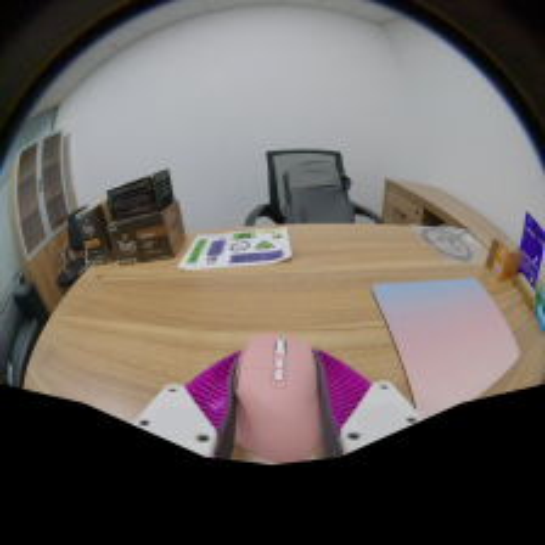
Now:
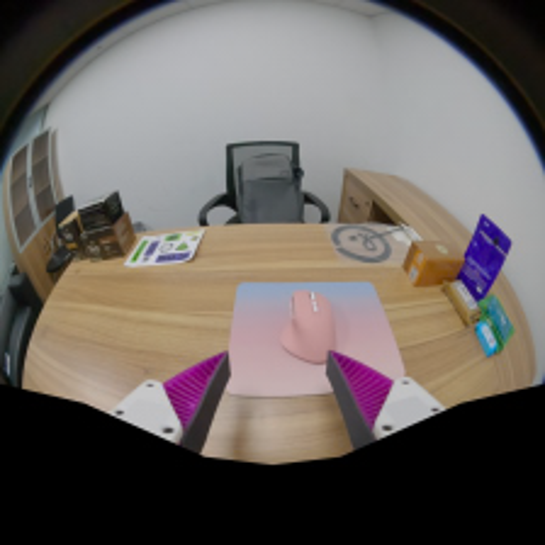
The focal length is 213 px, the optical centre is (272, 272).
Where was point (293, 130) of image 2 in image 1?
[327, 141]
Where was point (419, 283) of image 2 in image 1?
[502, 277]
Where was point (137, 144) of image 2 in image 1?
[161, 153]
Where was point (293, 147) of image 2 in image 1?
[335, 156]
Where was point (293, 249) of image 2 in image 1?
[400, 248]
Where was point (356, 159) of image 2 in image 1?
[389, 171]
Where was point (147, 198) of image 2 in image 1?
hidden
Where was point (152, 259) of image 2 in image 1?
[222, 259]
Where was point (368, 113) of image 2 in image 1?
[396, 124]
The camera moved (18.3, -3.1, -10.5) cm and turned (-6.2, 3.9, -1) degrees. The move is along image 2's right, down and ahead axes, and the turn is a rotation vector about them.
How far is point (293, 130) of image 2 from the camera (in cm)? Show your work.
In image 1: (327, 141)
Lens distortion: too large to triangulate
Depth ≈ 133.1 cm
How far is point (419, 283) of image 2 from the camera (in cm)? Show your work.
In image 1: (502, 277)
Lens distortion: too large to triangulate
Depth ≈ 37.6 cm
